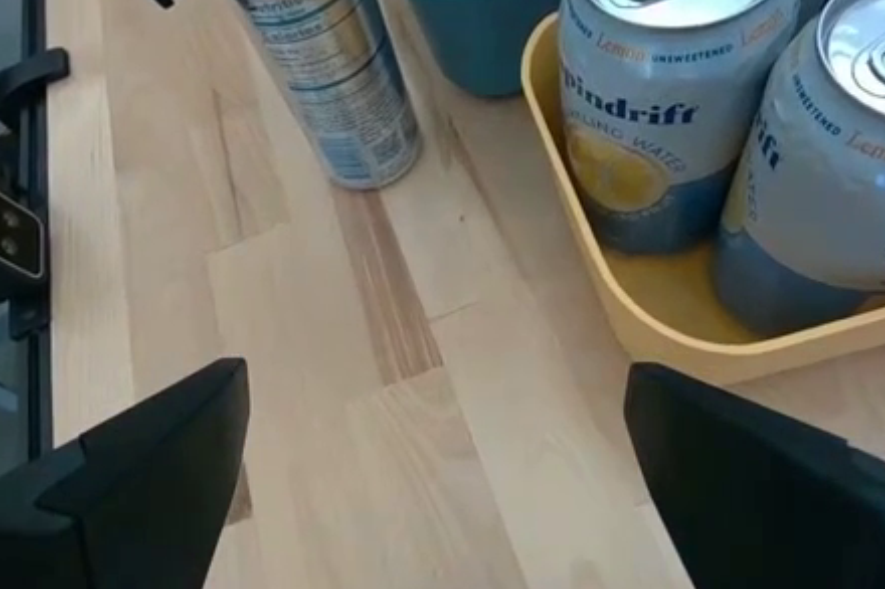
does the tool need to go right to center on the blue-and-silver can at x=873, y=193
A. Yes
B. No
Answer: A
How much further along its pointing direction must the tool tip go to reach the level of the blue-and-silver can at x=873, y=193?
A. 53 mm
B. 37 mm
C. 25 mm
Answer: A
